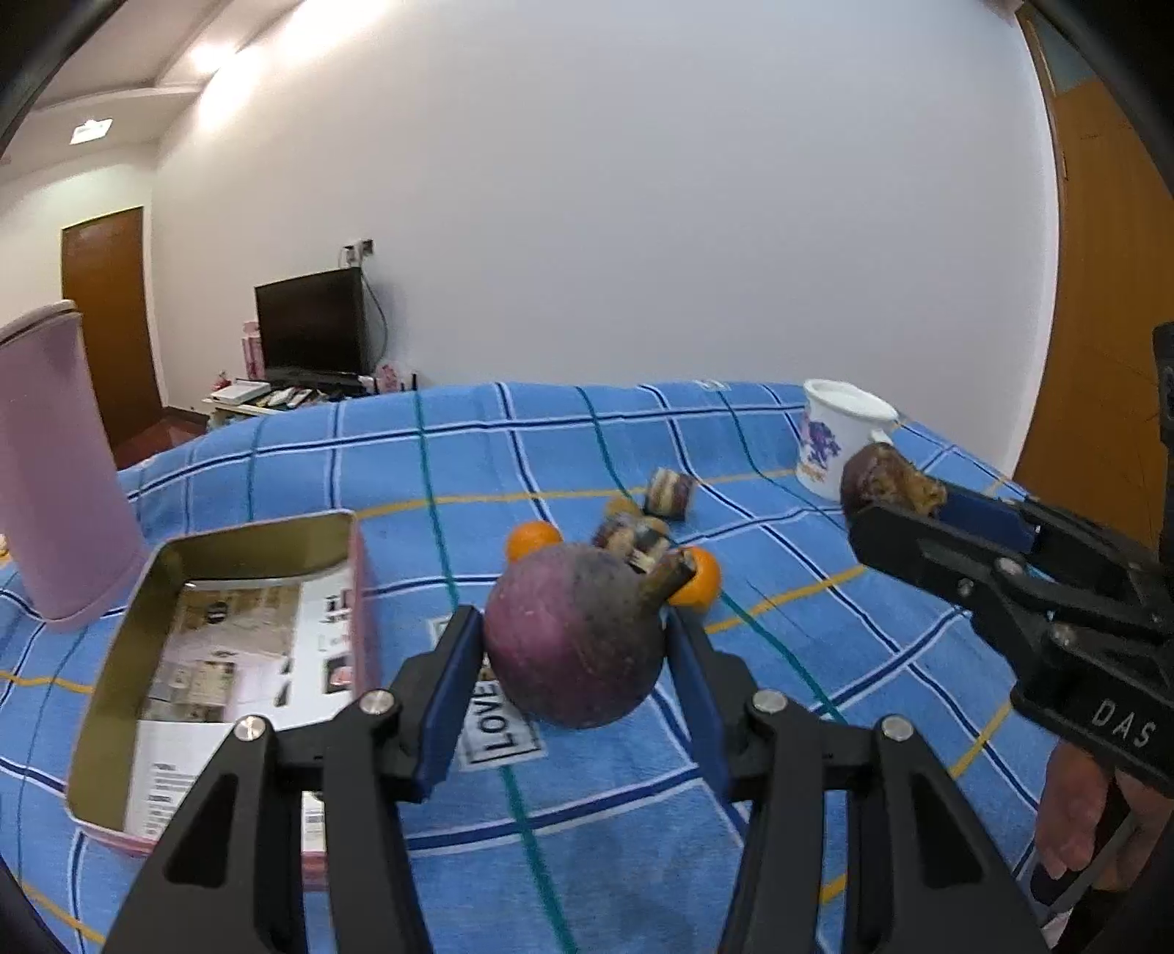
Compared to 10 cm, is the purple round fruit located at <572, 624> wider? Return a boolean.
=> false
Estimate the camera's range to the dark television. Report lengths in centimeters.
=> 153.6
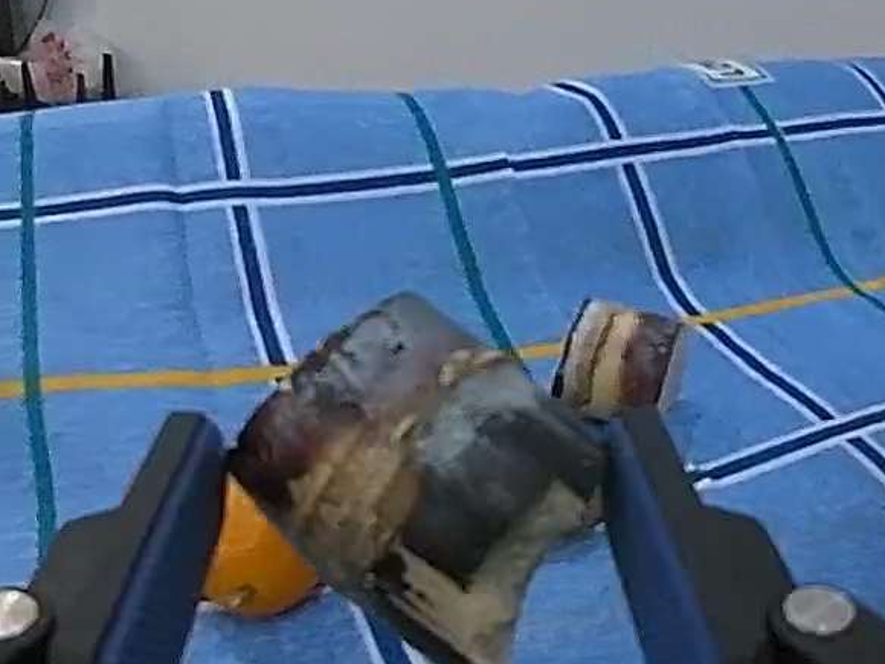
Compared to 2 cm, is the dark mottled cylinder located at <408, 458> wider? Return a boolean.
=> true
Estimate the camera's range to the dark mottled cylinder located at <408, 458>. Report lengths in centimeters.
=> 10.4
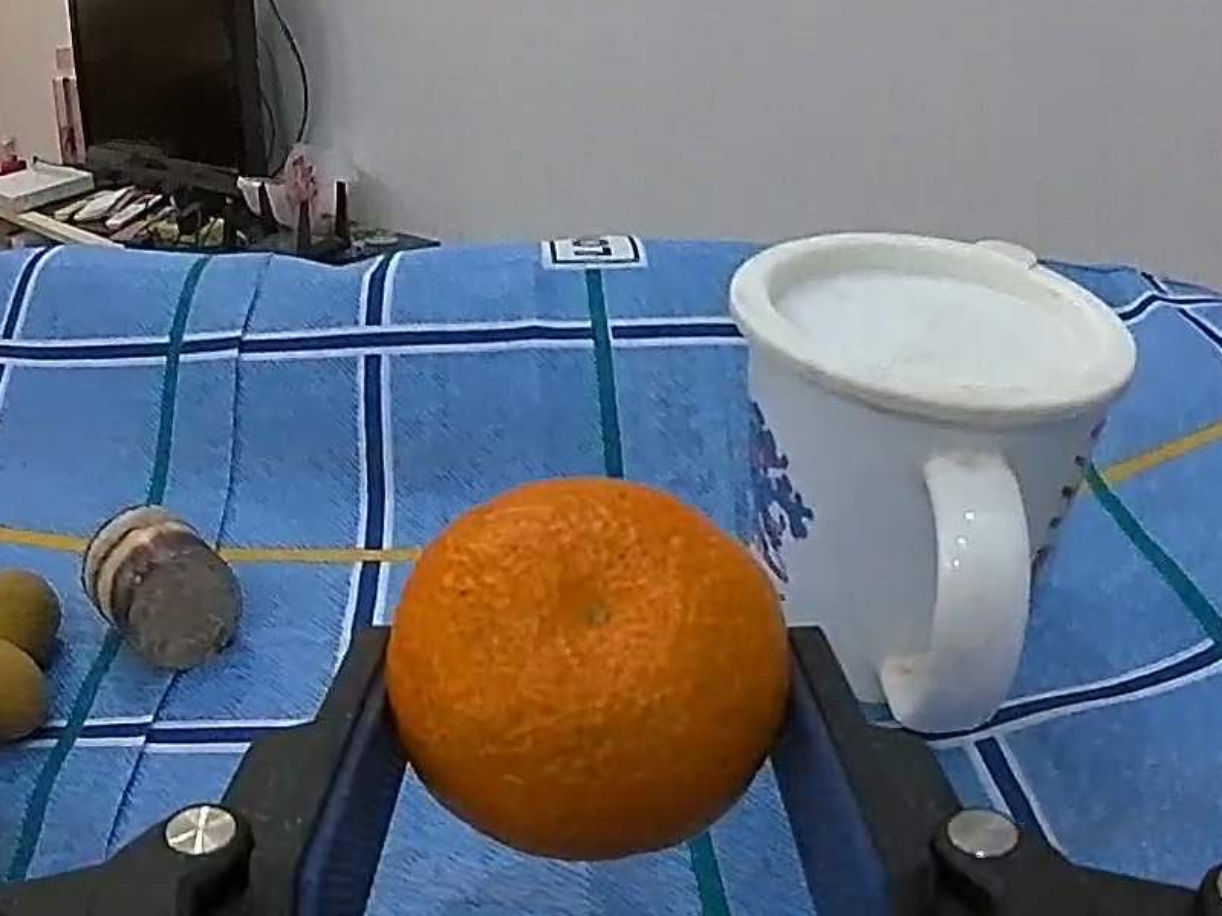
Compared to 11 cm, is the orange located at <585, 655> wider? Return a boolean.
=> false
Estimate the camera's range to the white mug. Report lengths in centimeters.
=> 17.6
